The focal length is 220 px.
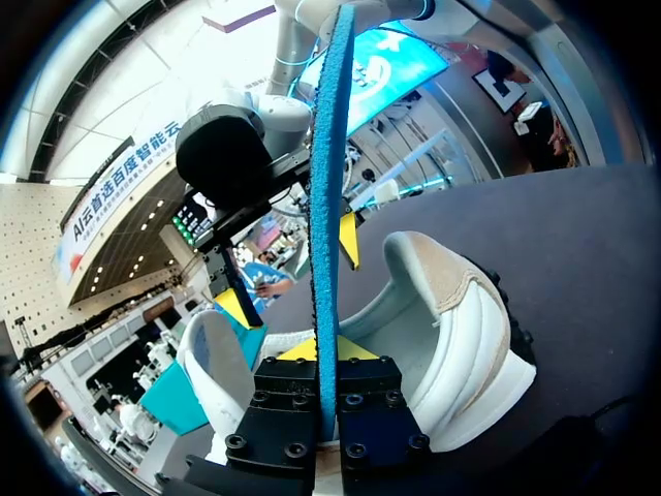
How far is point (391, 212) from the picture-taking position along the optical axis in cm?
71.5

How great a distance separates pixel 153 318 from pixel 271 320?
7.196m

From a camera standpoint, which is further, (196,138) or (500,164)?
(500,164)

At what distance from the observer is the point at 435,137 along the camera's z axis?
201.7 centimetres

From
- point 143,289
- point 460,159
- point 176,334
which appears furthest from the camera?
point 143,289

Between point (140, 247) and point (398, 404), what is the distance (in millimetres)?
8709

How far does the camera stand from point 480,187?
33.6 cm

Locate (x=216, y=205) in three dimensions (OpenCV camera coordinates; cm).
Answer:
(-10.3, -4.4, 17.8)

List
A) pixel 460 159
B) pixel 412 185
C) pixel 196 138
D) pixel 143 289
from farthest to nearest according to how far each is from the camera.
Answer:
pixel 143 289 > pixel 412 185 > pixel 460 159 > pixel 196 138

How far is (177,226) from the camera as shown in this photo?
6851 millimetres

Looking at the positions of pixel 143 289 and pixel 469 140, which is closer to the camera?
pixel 469 140

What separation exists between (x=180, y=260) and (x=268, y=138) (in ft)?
27.088

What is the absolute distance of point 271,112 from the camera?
264 millimetres

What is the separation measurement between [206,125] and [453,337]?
177mm

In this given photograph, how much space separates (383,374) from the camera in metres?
0.072

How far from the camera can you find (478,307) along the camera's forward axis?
0.232ft

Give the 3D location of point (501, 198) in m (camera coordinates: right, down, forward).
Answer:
(0.269, -0.084, 0.253)

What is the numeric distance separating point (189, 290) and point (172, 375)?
7976mm

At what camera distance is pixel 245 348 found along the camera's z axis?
1.553 feet

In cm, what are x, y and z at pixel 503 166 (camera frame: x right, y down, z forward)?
(141.9, -70.0, 124.1)

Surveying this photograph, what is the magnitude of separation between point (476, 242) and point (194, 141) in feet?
1.037

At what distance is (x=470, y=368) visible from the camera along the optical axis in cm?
6.0

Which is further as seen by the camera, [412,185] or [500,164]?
[412,185]
